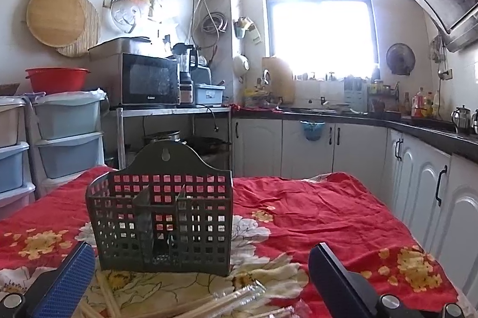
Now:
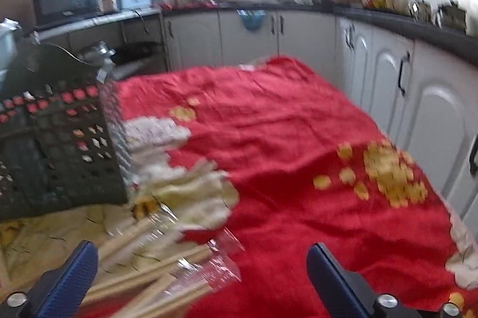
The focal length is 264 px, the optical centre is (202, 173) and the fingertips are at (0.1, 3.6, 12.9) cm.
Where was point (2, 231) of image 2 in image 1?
[110, 276]
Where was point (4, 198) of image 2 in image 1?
[118, 252]
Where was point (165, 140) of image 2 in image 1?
[252, 235]
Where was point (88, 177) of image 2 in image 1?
[202, 252]
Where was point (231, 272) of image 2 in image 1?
out of view
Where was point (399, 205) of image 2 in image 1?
[420, 290]
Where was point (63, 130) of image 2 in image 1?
[196, 214]
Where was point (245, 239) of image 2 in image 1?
[313, 306]
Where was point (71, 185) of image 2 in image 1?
[186, 255]
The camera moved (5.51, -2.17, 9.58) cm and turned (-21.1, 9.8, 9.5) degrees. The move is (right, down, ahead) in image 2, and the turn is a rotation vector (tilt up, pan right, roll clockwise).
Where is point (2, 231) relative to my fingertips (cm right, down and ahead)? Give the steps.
Same point in image 1: (110, 276)
Lens distortion: too large to triangulate
Depth: about 21.2 cm
Right of the camera: about -20.9 cm
Down from the camera: about 6.0 cm
Offset = (right, down, depth) - fingertips = (-20.9, 6.0, 21.2) - (0.1, 3.6, 12.9) = (-21.0, 2.4, 8.3) cm
Would the fingertips close on that exact spot? no
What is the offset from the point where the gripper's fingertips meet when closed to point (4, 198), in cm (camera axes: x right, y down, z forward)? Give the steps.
Same point in image 1: (118, 252)
Lens distortion: too large to triangulate
Depth: about 21.6 cm
Right of the camera: about -20.6 cm
Down from the camera: about 2.7 cm
Offset = (right, down, depth) - fingertips = (-20.6, 2.7, 21.6) - (0.1, 3.6, 12.9) = (-20.7, -0.9, 8.7) cm
Would the fingertips close on that exact spot? no
